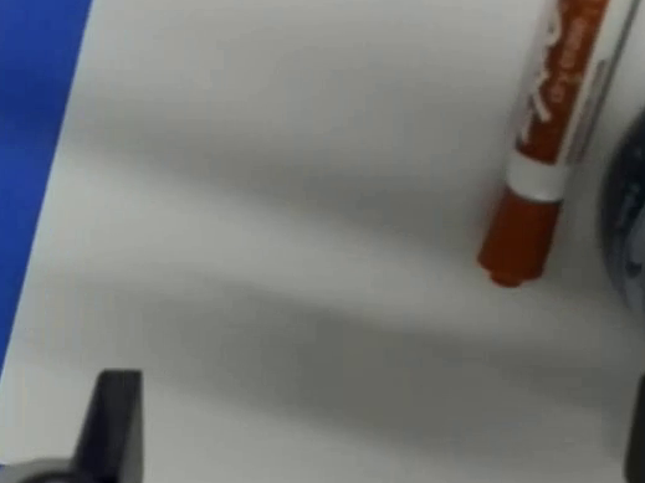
Prompt: Distance of the spot at pixel x=380, y=435 relative to the marker near x=577, y=62?
Response: 13.2 cm

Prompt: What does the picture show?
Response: It shows a close, slightly blurry view of a white surface with a capped marker and part of a dark rounded object, seen between gripper fingers.

Prompt: Depth estimate for the spot at pixel x=346, y=188, please.
Response: 25.2 cm

Prompt: Depth check: which is nearer the camera, the marker near x=577, y=62 or the spot at pixel x=266, y=322?
Response: the marker near x=577, y=62

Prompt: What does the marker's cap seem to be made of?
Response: It seems to be made of plastic.

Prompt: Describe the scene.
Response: A dry erase marker with a reddish-orange cap lies on a white surface, near a dark rounded object cut off by the right edge. A strip of blue runs along the left side, and soft shadows cross the white area. Dark gripper fingertips show at the lower left and right edges.

Prompt: Distance, the spot at pixel x=358, y=425 to the spot at pixel x=491, y=453?
Response: 4.7 cm

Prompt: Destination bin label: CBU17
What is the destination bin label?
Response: CBU17

